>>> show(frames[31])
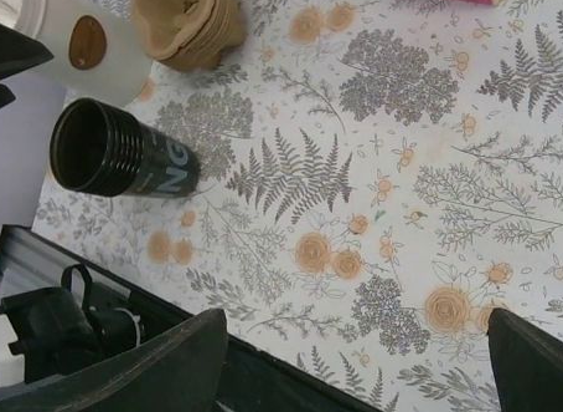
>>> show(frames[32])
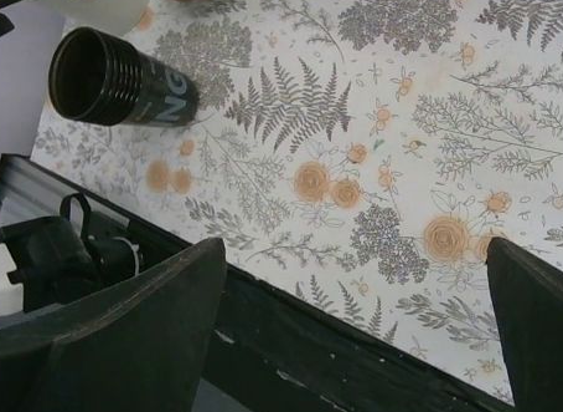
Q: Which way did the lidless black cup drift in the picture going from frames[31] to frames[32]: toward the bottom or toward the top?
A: Toward the top
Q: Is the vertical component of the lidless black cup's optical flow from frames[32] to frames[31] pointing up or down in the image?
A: Down
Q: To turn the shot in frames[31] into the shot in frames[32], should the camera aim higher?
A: No
